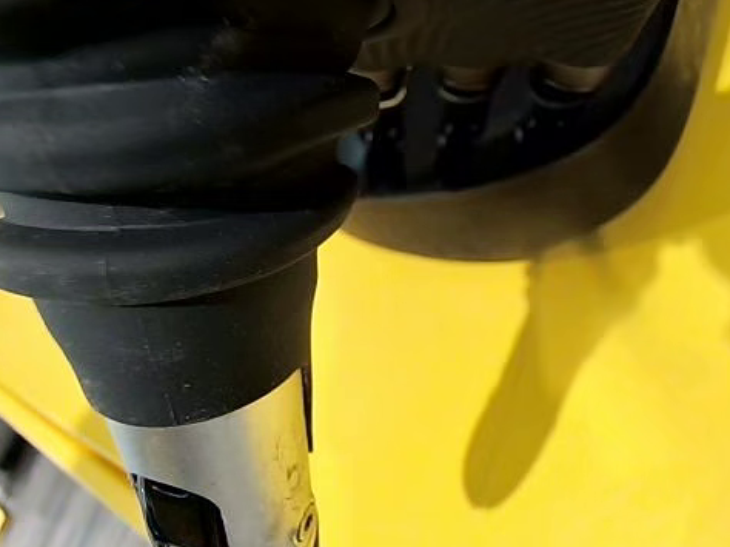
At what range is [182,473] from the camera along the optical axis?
7.3 cm

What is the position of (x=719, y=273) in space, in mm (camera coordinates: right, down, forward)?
(105, 0, 130)

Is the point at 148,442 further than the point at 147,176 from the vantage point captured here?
Yes

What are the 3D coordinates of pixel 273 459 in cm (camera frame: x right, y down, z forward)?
(-1.5, 3.0, 7.8)

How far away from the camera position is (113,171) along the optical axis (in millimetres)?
49

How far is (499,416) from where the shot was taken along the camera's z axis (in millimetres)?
150

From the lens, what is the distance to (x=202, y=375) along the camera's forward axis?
0.064 meters

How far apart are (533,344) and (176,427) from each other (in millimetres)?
116

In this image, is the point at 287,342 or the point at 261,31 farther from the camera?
the point at 287,342

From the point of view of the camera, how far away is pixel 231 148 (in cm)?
5.0

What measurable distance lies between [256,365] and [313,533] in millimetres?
47

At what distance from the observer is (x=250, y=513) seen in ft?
0.265

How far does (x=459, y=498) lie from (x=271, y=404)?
101 mm

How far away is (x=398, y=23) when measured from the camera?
0.220ft

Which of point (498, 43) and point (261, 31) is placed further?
point (498, 43)

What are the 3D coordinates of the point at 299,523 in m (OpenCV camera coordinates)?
(-0.012, 0.046, 0.089)

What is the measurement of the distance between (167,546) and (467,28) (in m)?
0.100

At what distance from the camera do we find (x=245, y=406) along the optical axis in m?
0.070

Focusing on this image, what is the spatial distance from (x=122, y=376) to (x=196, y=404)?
0.010m

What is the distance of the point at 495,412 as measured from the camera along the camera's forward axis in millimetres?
151
